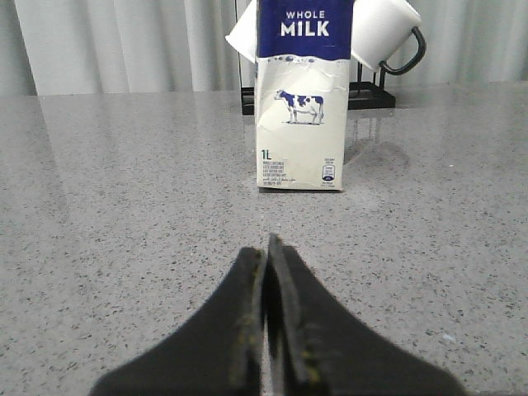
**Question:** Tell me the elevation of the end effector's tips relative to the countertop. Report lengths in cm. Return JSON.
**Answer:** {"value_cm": 7.7}

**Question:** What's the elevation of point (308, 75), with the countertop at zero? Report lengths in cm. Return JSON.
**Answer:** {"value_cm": 10.0}

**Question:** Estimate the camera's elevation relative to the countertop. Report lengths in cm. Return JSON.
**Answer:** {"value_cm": 15.6}

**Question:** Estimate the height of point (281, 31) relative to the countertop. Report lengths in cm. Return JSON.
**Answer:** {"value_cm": 13.1}

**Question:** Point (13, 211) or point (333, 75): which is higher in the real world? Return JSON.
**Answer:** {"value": "point (333, 75)"}

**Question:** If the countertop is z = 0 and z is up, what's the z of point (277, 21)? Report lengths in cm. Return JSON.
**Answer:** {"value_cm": 13.8}

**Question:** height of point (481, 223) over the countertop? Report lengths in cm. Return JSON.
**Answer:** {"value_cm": 0.0}

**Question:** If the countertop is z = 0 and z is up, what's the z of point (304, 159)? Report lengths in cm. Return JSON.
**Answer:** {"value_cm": 3.2}

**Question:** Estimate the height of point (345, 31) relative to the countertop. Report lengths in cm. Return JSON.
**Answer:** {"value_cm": 13.0}

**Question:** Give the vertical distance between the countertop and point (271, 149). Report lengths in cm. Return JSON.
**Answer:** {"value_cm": 4.1}

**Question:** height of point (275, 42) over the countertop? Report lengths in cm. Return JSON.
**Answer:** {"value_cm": 12.4}

